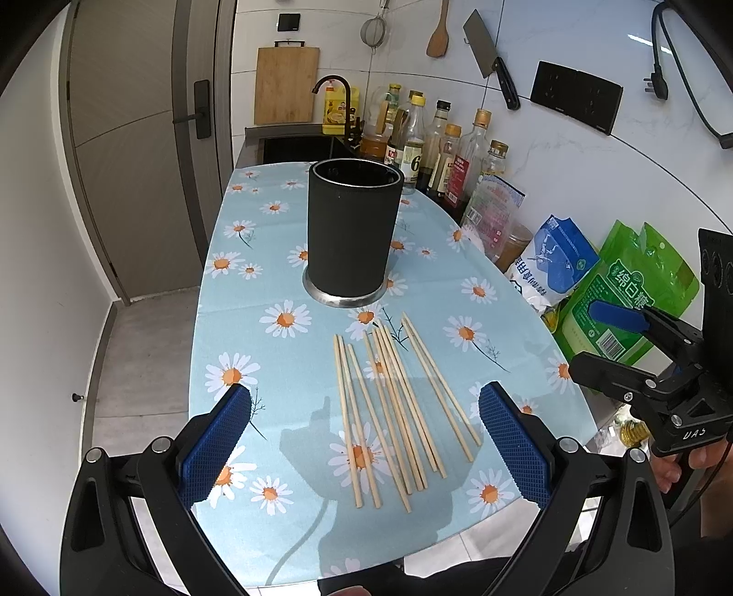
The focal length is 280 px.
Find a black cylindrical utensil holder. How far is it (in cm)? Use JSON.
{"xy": [352, 227], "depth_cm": 28.9}
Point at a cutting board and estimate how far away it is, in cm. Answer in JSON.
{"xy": [287, 85], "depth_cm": 87.2}
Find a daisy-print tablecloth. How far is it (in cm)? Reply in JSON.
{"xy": [257, 257], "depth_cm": 41.4}
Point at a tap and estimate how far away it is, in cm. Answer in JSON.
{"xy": [347, 103], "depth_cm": 90.9}
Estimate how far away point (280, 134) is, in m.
0.994
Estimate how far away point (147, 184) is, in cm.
95.9
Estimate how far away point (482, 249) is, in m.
0.447
